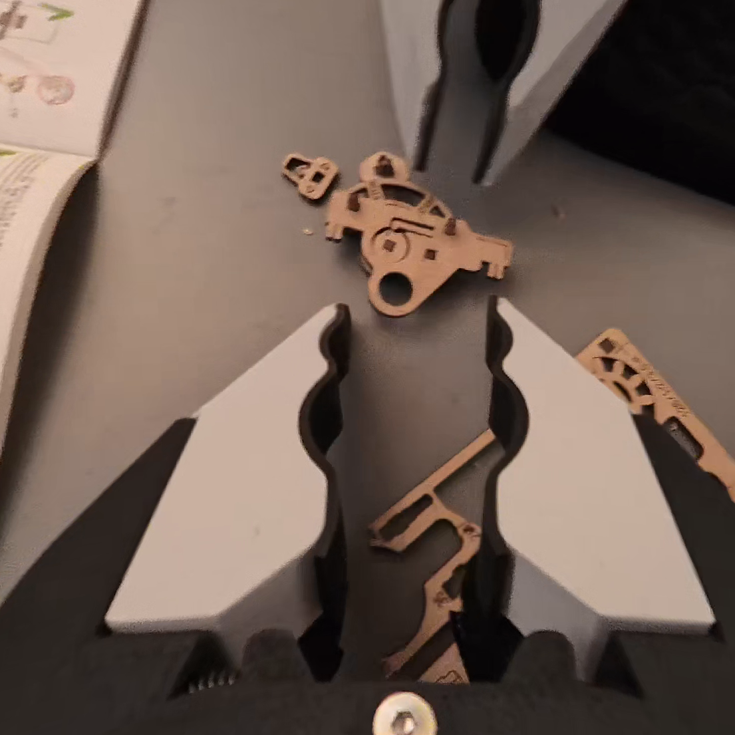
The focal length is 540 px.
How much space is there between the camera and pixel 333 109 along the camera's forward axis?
17.9cm

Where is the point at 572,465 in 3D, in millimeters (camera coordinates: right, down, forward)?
(33, 15, 81)

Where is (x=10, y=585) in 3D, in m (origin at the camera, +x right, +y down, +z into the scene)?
(-0.084, 0.051, 0.139)

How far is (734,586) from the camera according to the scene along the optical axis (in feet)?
0.205

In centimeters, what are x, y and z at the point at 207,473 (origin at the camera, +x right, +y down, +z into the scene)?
(-2.4, 1.6, 8.6)

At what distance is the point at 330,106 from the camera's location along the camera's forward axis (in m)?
0.179

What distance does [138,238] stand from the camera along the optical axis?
164 millimetres

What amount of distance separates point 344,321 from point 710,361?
12.3 cm

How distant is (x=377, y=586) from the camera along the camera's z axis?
14.3 cm

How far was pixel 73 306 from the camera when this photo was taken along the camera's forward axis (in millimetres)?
158

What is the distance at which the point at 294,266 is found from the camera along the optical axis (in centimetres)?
16.4

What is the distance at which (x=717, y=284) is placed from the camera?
0.171m

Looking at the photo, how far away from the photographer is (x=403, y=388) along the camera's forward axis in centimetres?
15.7
